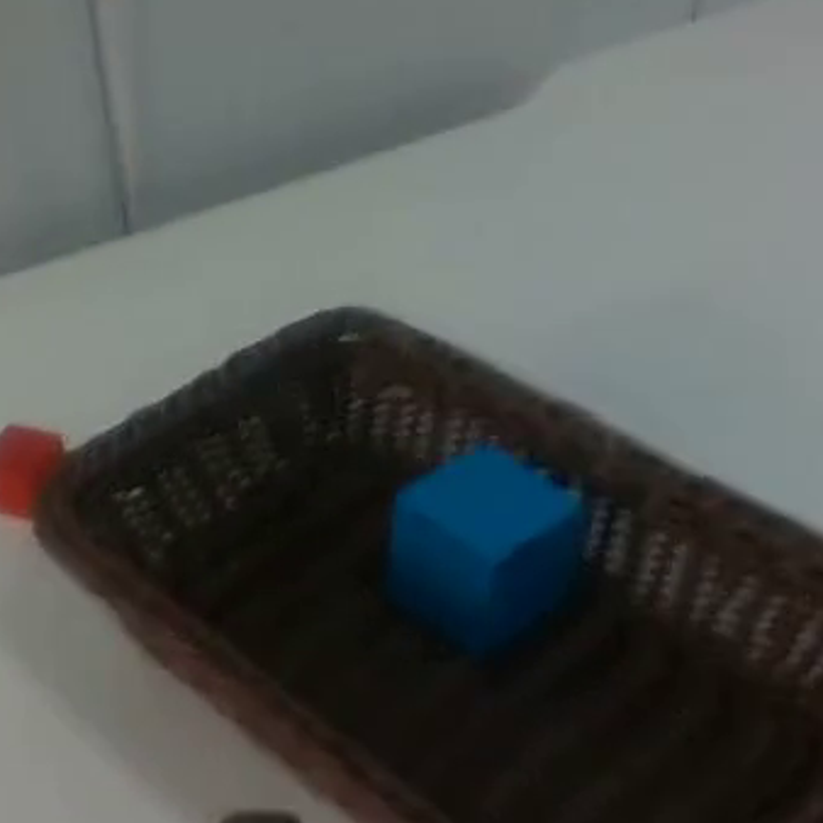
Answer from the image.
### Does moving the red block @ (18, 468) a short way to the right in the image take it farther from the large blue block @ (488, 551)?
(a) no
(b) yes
(a)

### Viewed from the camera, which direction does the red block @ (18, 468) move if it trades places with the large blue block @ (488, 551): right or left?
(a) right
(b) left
(a)

